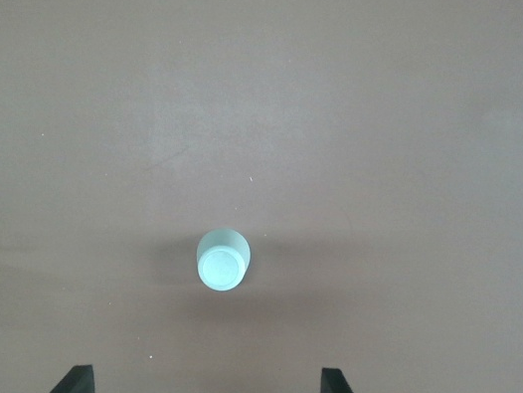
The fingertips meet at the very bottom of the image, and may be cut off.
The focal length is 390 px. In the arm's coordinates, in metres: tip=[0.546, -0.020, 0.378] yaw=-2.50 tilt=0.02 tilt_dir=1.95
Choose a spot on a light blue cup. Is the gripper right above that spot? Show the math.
Light blue cup: pixel (222, 250)
Spot straight below the gripper: (226, 254)
Gap right in the image: about -0.006 m
Gap up in the image: about 0.006 m
Image right, in the arm's axes = (cos(yaw), sin(yaw)) = (cos(-2.50), sin(-2.50)) = (-0.801, -0.598)
Image up, in the arm's axes = (-sin(yaw), cos(yaw)) = (0.598, -0.801)
Move = gap right * image right + gap up * image up = -0.006 * (-0.801, -0.598) + 0.006 * (0.598, -0.801) = (0.008, -0.001) m
Goal = tip + move = (0.546, -0.020) + (0.008, -0.001) = (0.554, -0.021) m
Distance to move = sqrt(0.008^2 + (-0.001)^2) = 0.008 m
Lined up (within 0.02 m)? 0.008 < 0.02, so yes
